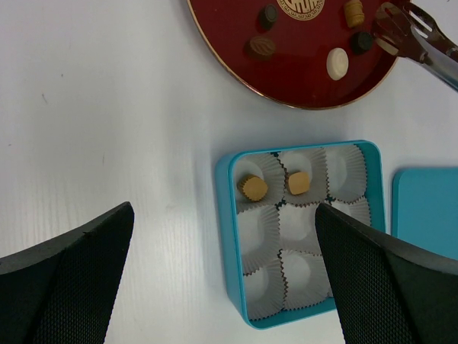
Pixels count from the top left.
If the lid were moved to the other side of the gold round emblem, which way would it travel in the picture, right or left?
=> Left
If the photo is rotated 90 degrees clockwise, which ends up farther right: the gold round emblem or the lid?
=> The gold round emblem
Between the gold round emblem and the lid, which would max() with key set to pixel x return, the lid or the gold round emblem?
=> The lid
